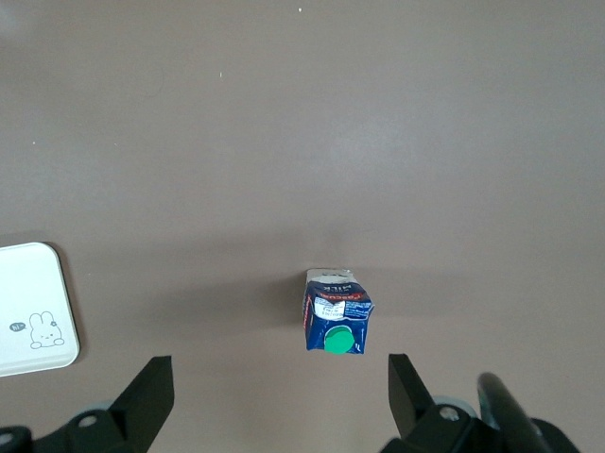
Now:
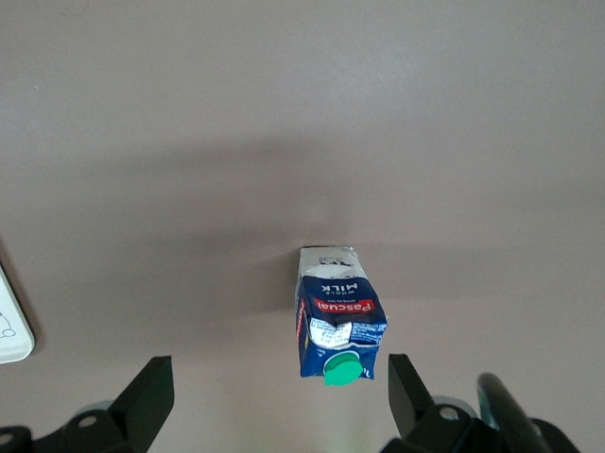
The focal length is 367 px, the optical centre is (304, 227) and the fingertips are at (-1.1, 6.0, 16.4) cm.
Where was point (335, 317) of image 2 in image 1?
[333, 301]
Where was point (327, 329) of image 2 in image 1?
[327, 305]
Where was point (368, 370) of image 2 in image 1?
[359, 344]
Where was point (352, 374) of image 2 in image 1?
[346, 343]
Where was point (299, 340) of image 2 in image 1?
[305, 326]
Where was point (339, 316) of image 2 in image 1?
[336, 300]
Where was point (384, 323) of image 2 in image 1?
[369, 302]
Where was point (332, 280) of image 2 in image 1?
[332, 284]
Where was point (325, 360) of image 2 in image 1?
[325, 332]
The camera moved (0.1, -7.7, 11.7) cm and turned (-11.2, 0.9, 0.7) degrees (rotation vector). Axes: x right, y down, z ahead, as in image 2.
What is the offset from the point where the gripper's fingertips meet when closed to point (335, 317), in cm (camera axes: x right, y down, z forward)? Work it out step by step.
Match in image 1: (333, 301)
Lens distortion: small
Without the rotation = (333, 301) rotated by (11.2, -0.9, -0.7) degrees = (327, 228)
Parallax in y = 228 - 317 = -89 px
Pixels from centre = 228 - 227 = 1 px
Depth = (focal length * move down - pixels from centre * move ahead) / parallax = (367 * (-7.7) - 1 * 11.7) / (-89) = (-2825.9 - 11.7) / (-89) = -2837.6 / (-89) = 31.9 cm
Right of the camera = (x - centre x) * depth / focal length = (335 - 304) * 31.9 / 367 = 2.7 cm
Down from the camera = (y - centre y) * depth / focal length = (317 - 227) * 31.9 / 367 = 7.8 cm
Offset = (right, down, depth) - fingertips = (2.7, 7.8, 31.9) - (-1.1, 6.0, 16.4) = (3.8, 1.8, 15.5) cm
Is that point where the fingertips would close? no
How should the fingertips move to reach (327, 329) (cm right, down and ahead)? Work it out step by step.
Match in image 1: (327, 305)
Lens distortion: small
Without the rotation = (327, 305) rotated by (11.2, -0.9, -0.7) degrees = (321, 232)
Parallax in y = 232 - 329 = -97 px
Pixels from centre = 232 - 227 = 5 px
Depth = (focal length * move down - pixels from centre * move ahead) / parallax = (367 * (-7.7) - 5 * 11.7) / (-97) = (-2825.9 - 58.5) / (-97) = -2884.4 / (-97) = 29.7 cm
Right of the camera = (x - centre x) * depth / focal length = (327 - 304) * 29.7 / 367 = 1.9 cm
Down from the camera = (y - centre y) * depth / focal length = (329 - 227) * 29.7 / 367 = 8.3 cm
Offset = (right, down, depth) - fingertips = (1.9, 8.3, 29.7) - (-1.1, 6.0, 16.4) = (3.0, 2.3, 13.3) cm
Is that point where the fingertips would close? no
